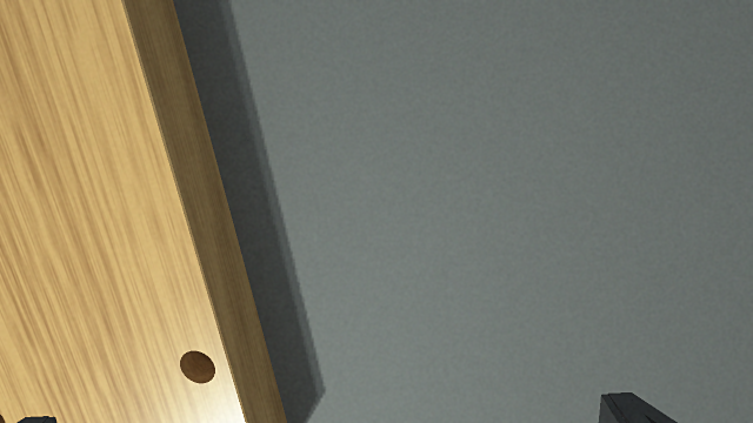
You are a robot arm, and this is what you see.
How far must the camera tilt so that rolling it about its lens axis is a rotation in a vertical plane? 69°.
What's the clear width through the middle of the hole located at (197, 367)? 12 mm.
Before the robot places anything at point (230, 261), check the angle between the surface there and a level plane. 90°.
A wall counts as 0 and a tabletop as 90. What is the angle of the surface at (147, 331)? 90°.
